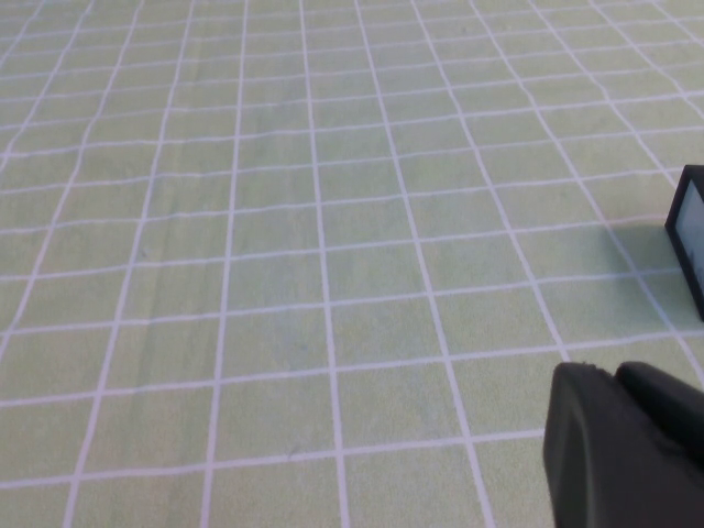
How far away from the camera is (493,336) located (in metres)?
0.29

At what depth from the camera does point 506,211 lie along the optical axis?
14.14 inches

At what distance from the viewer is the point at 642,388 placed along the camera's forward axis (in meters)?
0.10

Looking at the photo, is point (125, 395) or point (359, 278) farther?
point (359, 278)

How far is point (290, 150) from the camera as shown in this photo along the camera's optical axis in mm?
422

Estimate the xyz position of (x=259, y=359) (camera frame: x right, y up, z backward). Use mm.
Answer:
(-39, -38, -295)

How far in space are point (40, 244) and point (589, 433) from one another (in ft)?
1.14

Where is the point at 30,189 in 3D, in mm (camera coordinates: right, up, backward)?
(-193, 51, -408)

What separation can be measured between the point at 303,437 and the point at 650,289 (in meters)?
0.17

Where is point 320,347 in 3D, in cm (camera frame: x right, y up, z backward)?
(-1.2, -3.3, -29.8)

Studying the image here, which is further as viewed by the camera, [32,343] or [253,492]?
[32,343]

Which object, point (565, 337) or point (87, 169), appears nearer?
point (565, 337)

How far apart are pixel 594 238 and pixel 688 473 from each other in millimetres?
277

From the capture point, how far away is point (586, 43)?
1.640ft

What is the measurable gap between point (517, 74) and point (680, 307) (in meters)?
0.24

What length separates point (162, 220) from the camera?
1.234ft

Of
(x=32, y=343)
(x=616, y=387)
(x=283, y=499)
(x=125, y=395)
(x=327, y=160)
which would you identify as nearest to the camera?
(x=616, y=387)

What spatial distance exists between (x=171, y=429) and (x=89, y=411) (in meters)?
0.04

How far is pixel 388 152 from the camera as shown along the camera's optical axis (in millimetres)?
412

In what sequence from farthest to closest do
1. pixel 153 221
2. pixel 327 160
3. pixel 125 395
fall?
pixel 327 160, pixel 153 221, pixel 125 395

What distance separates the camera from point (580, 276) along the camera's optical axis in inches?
12.54

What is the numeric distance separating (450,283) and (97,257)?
0.19m

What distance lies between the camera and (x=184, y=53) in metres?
0.54
